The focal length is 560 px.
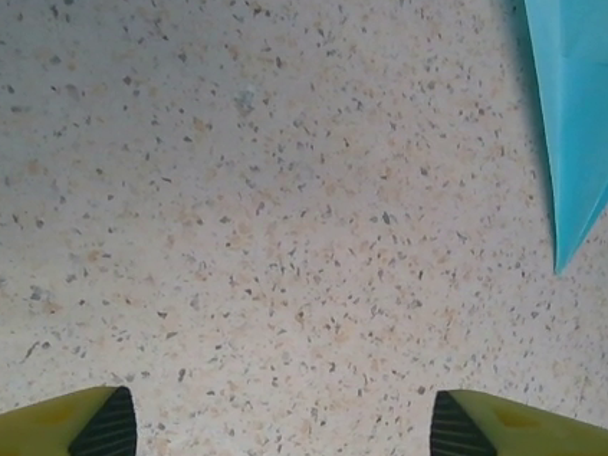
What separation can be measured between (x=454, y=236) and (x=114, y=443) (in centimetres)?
18.2

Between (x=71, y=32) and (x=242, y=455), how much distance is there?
15.2 cm

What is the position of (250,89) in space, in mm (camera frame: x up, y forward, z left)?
(48, 192, 18)

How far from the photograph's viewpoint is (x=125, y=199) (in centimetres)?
17.4

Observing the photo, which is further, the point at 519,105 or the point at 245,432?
the point at 519,105

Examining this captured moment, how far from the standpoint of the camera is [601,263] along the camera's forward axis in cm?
28.9

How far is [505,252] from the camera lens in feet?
0.840

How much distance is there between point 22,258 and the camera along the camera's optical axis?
0.161m

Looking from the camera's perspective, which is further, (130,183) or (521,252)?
(521,252)

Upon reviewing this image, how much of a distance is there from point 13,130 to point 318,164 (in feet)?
0.337

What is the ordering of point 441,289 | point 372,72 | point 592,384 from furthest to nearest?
point 592,384 → point 441,289 → point 372,72

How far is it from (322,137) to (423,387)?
0.370 ft

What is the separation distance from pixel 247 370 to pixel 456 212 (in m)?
0.110

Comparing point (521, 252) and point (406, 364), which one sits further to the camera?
point (521, 252)

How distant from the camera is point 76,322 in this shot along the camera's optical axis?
0.557ft

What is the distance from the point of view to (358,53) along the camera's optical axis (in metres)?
0.212

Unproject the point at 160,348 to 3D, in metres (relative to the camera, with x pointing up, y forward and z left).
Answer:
(-0.040, 0.183, 0.047)

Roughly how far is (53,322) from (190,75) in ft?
0.293

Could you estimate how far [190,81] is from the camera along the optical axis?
7.16 inches

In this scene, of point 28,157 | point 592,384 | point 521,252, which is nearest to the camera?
point 28,157

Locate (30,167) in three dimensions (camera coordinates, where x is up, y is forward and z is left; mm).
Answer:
(18, 160, 81)

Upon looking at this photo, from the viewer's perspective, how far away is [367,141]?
0.711ft

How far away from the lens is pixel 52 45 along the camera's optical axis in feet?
0.528
